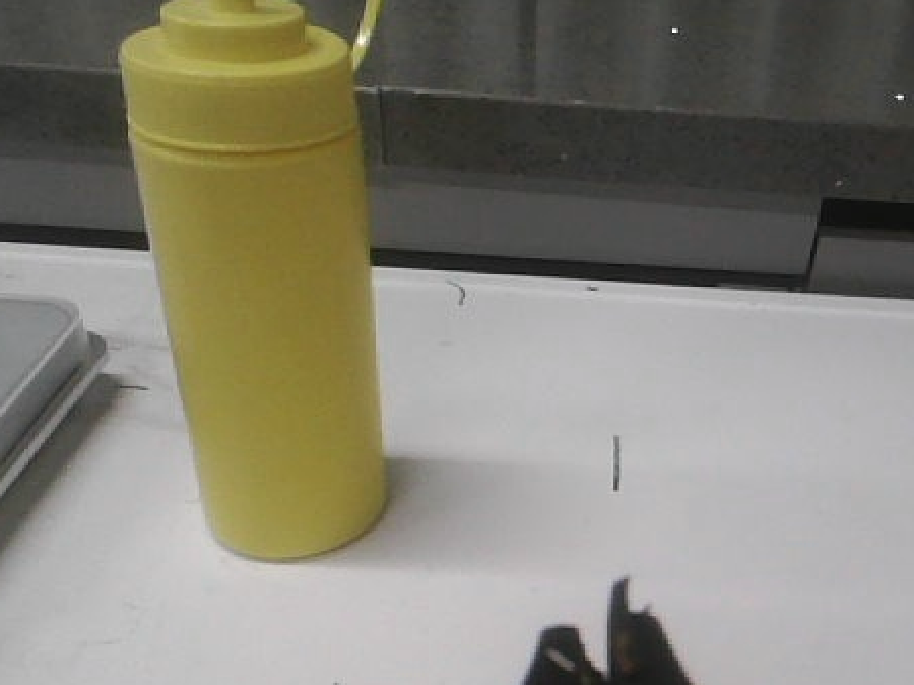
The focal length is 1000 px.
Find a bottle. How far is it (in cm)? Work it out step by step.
Pixel: (263, 289)
Edges: (156, 261), (369, 260)
Apparent size = sqrt((369 - 156)**2 + (261 - 260)**2) = 213 px
Real size ~ 5.9 cm
Distance from the camera = focal length * real size / apparent size = 1000 * 5.9 / 213 = 27.7 cm
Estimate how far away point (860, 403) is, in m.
0.45
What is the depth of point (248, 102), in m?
0.26
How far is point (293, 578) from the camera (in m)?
0.34
